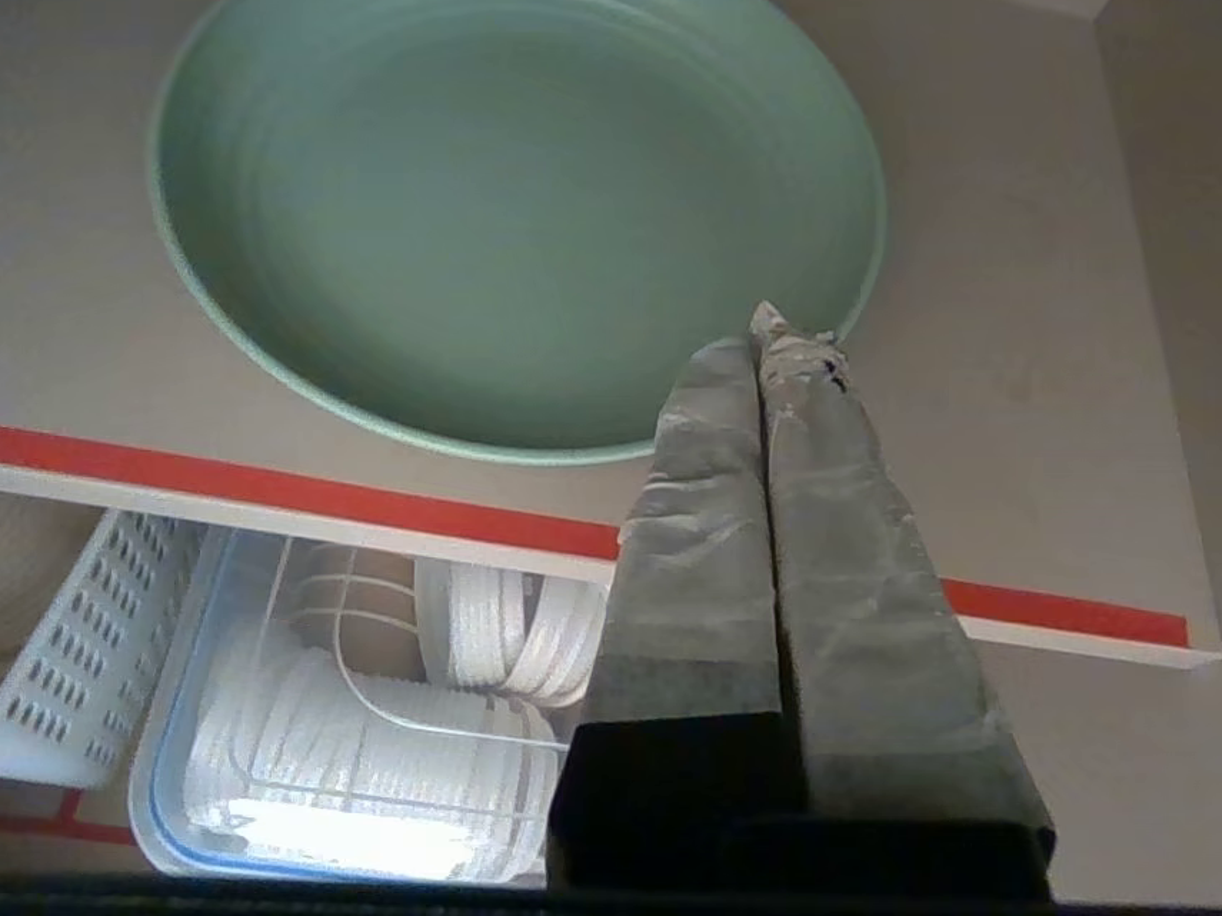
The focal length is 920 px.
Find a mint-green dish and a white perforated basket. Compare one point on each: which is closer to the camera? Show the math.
Mint-green dish: at (515, 173), depth ≈ 28.8 cm
White perforated basket: at (49, 645), depth ≈ 40.9 cm
Compare the depths: 28.8 < 40.9
Answer: mint-green dish
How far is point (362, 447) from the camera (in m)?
0.234
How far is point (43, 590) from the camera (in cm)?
42.1
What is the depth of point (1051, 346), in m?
0.295
